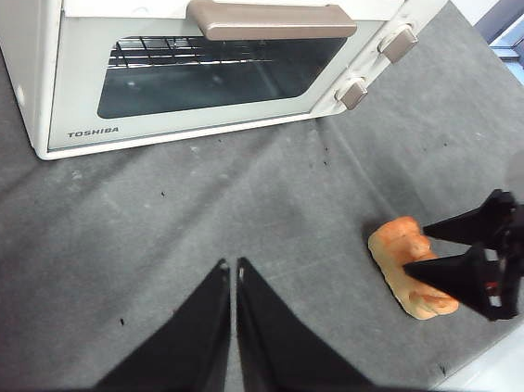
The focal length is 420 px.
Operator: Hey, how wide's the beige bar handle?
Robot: 25 mm
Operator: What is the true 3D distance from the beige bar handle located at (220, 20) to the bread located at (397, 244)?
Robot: 302 mm
